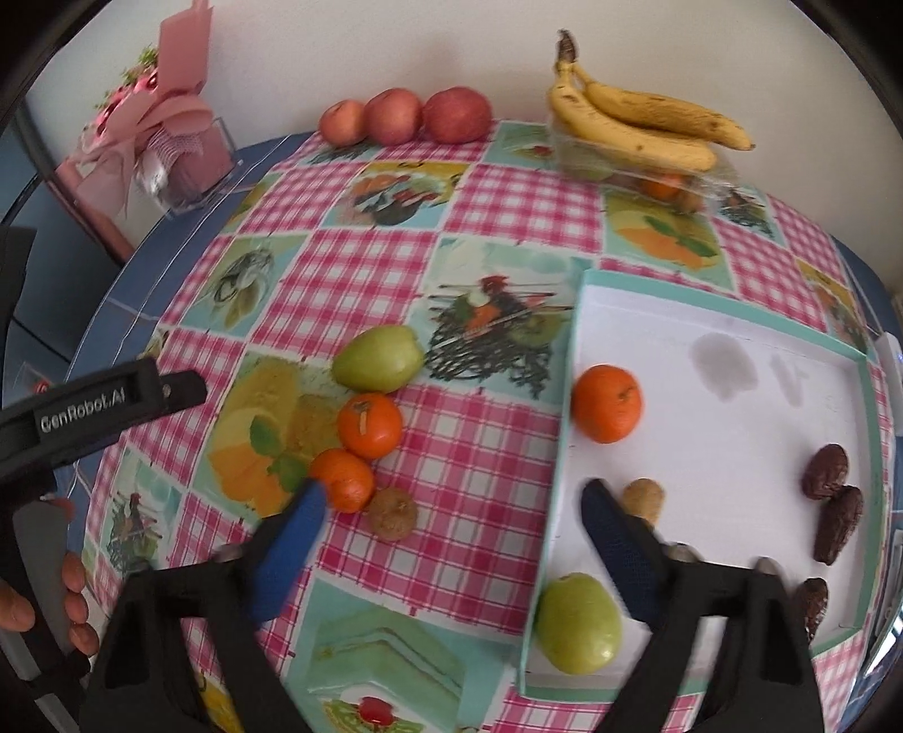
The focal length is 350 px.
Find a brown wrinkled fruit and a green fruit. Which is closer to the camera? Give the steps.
Brown wrinkled fruit: at (394, 515), depth ≈ 15.5 cm
Green fruit: at (579, 623), depth ≈ 11.1 cm
Depths: 11.1 < 15.5
Answer: green fruit
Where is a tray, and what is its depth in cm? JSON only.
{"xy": [728, 316], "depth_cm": 17.5}
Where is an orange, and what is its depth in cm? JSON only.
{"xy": [607, 403], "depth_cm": 14.9}
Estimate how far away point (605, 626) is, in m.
0.11
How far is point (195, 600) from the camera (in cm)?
5.0
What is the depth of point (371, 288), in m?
0.24
